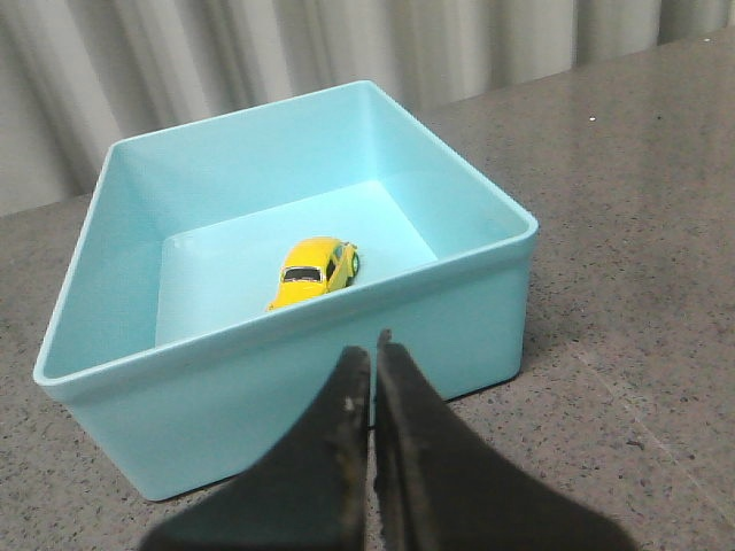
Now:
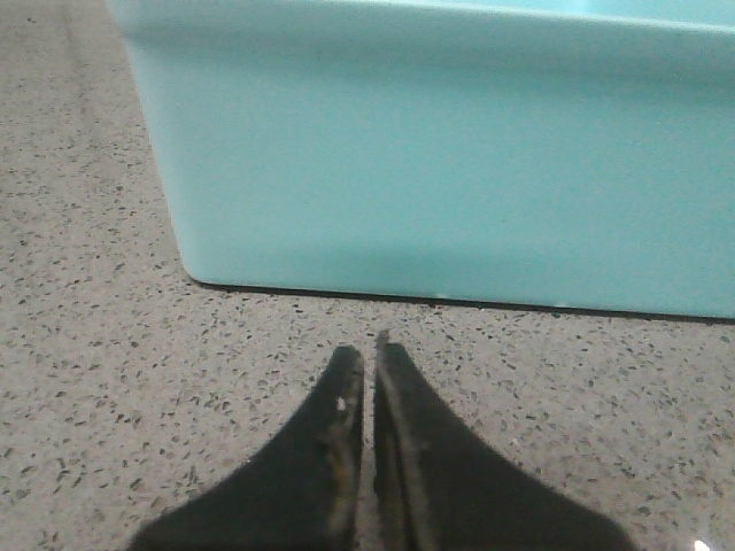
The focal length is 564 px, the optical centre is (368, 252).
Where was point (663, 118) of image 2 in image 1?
[383, 324]
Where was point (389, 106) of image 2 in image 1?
[231, 375]
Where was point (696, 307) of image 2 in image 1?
[467, 390]
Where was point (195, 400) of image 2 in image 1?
out of view
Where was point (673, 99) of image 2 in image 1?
[382, 315]
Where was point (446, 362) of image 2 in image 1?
hidden
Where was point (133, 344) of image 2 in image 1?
out of view
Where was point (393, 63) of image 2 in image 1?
[223, 358]
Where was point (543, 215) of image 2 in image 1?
hidden
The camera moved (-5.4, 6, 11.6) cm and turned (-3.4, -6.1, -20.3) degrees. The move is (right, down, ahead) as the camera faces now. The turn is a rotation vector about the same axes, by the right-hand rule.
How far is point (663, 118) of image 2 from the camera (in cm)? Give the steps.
In image 1: (383, 324)
Lens distortion: small
With the camera's turn undone = (383, 324) rotated by (3.4, 6.1, 20.3) degrees = (422, 302)
Shift in x = 422 − 663 = -241 px
Pixels from centre = 422 − 368 = 54 px
Depth = (focal length × move right − pixels from centre × move ahead) / shift = (564 × (-5.4) − 54 × 11.6) / (-241) = (-3045.6 − 626.4) / (-241) = -3672 / (-241) = 15.2 cm
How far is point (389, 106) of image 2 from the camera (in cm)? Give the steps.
In image 1: (231, 375)
Lens distortion: small
With the camera's turn undone = (231, 375) rotated by (3.4, 6.1, 20.3) degrees = (266, 296)
Shift in y = 296 − 106 = 190 px
Pixels from centre = 296 − 252 = 44 px
Depth = (focal length × move down − pixels from centre × move ahead) / shift = (564 × 6 − 44 × 11.6) / 190 = (3384 − 510.4) / 190 = 2873.6 / 190 = 15.1 cm
